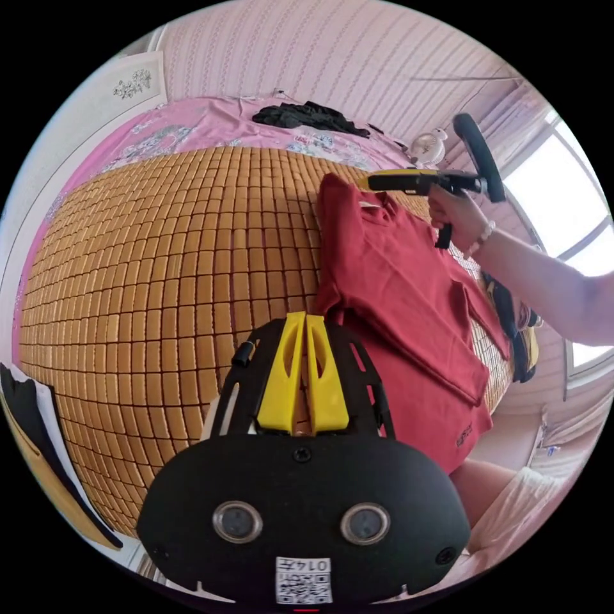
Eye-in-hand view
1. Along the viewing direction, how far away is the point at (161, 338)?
18.3cm.
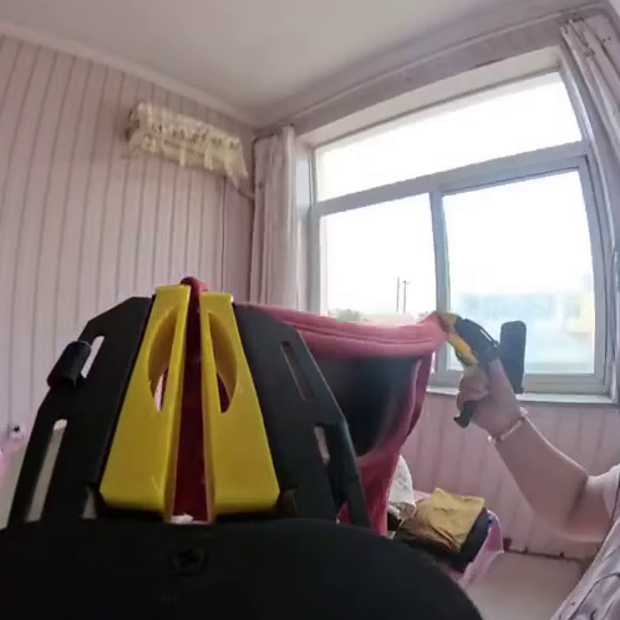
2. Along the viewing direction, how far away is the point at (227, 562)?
4.7cm.
